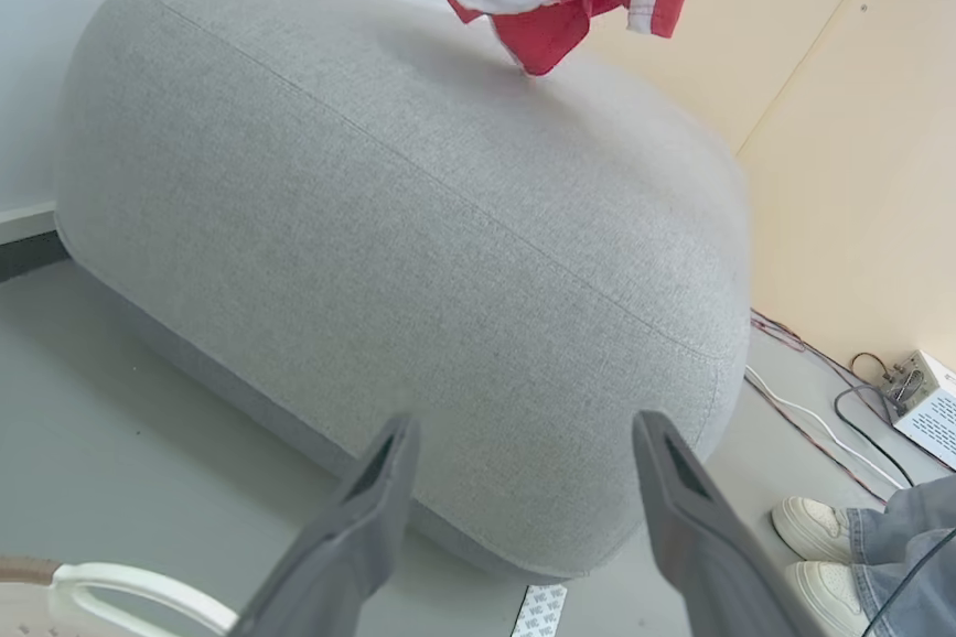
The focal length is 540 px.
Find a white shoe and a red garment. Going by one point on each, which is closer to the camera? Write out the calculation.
White shoe: pixel (809, 527), depth: about 76.4 cm
Red garment: pixel (540, 34), depth: about 41.3 cm
Comparison: 41.3 < 76.4
Closer to the camera: red garment
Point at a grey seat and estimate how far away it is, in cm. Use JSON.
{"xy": [393, 227], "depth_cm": 34.1}
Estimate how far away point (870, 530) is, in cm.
73.7
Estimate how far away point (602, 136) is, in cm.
47.3
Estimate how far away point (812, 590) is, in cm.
65.6
